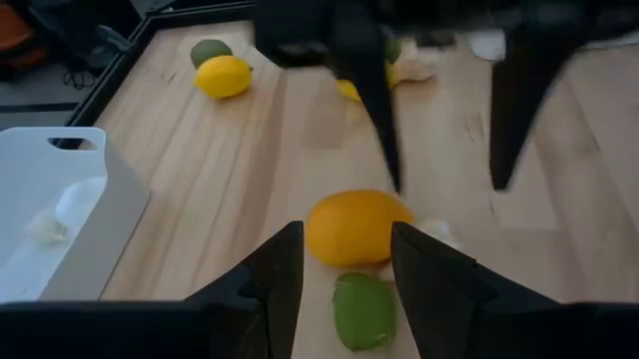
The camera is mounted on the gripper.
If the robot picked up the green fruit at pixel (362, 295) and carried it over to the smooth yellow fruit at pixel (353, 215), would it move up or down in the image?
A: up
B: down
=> A
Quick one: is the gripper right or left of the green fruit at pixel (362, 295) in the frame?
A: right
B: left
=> B
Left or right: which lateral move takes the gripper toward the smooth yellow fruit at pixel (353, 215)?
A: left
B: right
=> B
